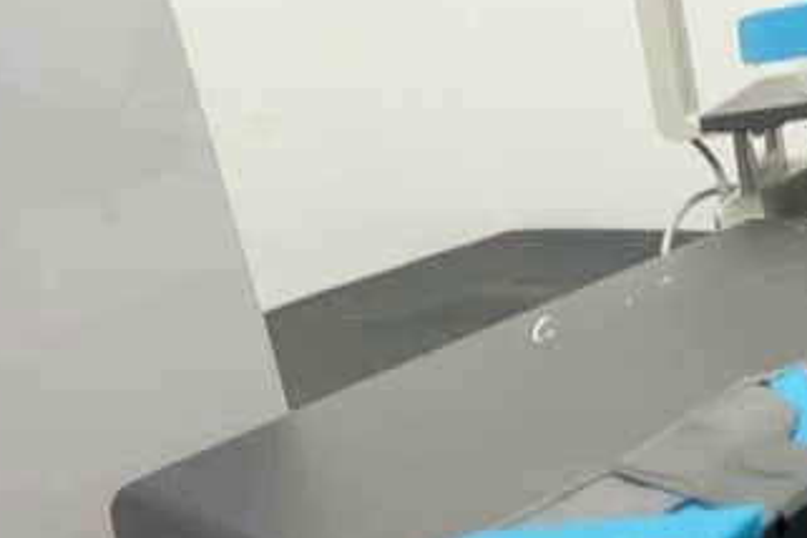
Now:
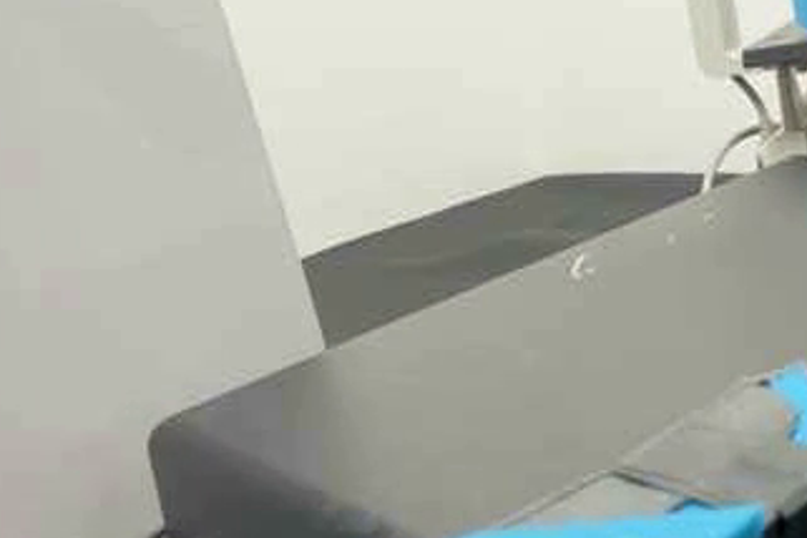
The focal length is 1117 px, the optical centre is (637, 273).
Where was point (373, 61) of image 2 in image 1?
[336, 118]
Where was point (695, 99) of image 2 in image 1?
[653, 158]
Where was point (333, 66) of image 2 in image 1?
[295, 122]
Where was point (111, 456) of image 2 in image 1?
[73, 518]
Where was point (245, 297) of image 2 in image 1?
[209, 360]
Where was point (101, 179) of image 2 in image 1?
[71, 245]
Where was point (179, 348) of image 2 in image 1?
[143, 410]
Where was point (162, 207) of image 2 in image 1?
[129, 271]
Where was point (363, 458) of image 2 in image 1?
[326, 521]
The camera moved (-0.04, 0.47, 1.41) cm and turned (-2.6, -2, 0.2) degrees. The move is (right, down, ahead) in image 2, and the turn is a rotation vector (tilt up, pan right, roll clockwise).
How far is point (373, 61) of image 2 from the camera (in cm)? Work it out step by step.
Same point in image 1: (336, 118)
Lens distortion: small
Corrected for the turn = (336, 118) rotated by (2.6, 2, -0.2) degrees = (375, 69)
Shift in y = 69 - 61 = 8 px, too small to triangulate
Depth by eye ≈ 121.3 cm
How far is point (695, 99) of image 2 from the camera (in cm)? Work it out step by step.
Same point in image 1: (653, 158)
Lens distortion: small
Corrected for the turn = (653, 158) rotated by (2.6, 2, -0.2) degrees = (692, 106)
Shift in y = 106 - 99 = 7 px, too small to triangulate
Depth by eye ≈ 117.0 cm
